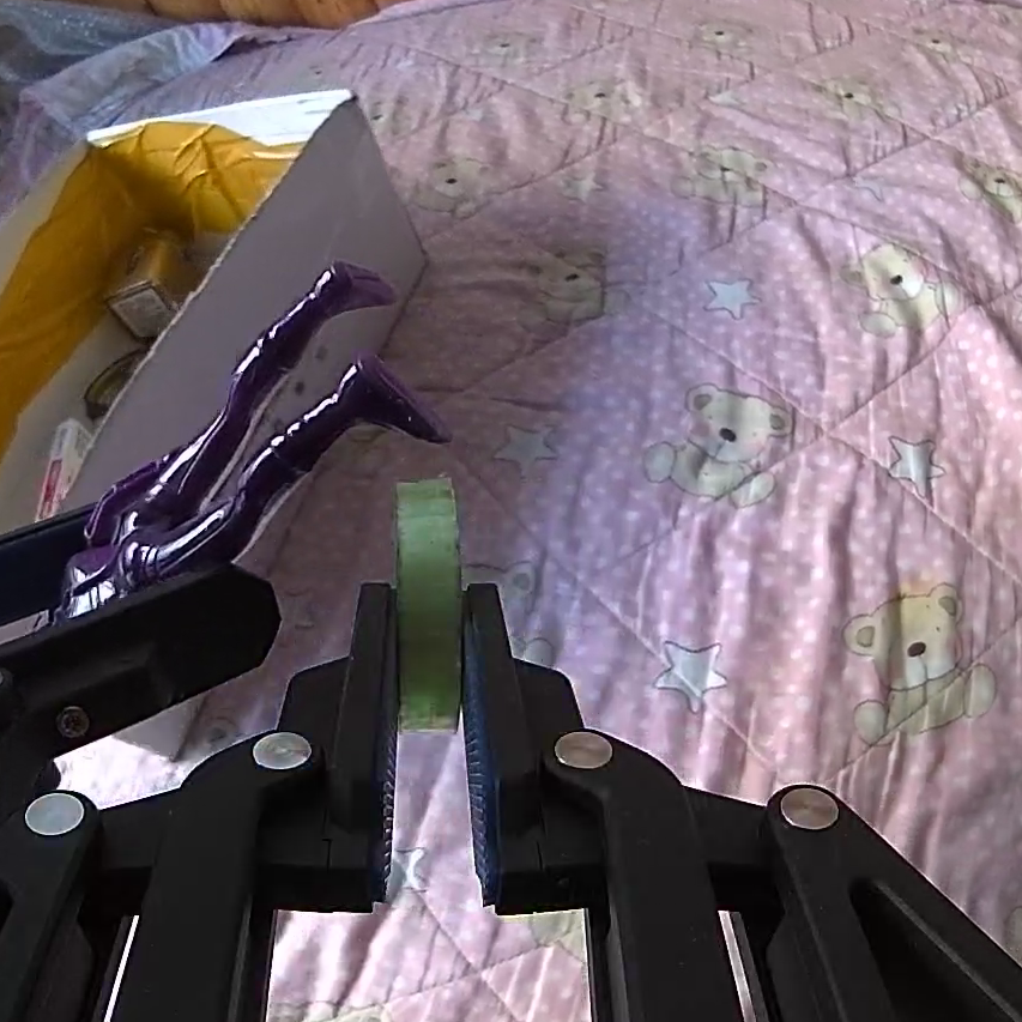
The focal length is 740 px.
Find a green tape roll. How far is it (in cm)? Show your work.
Location: (424, 505)
Edges: (425, 481), (433, 729)
Span in pixels = √((433 − 425)² + (729 − 481)²) = 248 px
Actual span ≈ 4.3 cm
Distance from the camera = focal length × actual span / span in pixels = 740 × 4.3 / 248 = 12.8 cm
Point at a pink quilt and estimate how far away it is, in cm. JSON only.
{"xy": [909, 395], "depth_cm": 27.6}
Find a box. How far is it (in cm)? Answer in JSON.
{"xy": [324, 195], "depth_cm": 32.5}
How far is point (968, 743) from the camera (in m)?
0.19
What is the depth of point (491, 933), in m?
0.21
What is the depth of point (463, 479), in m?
0.33
